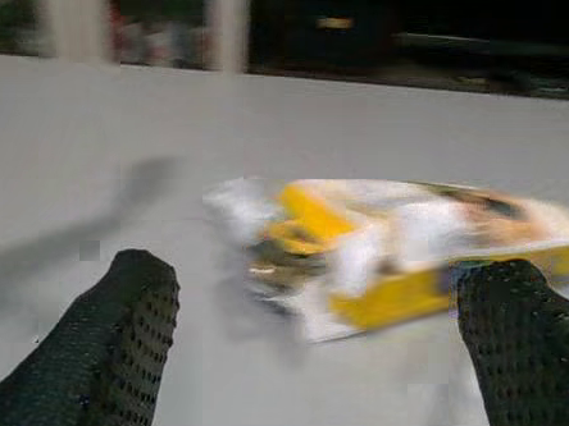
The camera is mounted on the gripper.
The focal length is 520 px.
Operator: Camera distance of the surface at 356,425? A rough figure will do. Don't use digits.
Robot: Twenty-two centimetres
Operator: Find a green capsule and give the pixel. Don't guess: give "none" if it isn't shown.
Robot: none
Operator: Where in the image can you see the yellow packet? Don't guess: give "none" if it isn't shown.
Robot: 427,247
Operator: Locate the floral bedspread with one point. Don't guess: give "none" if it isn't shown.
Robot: none
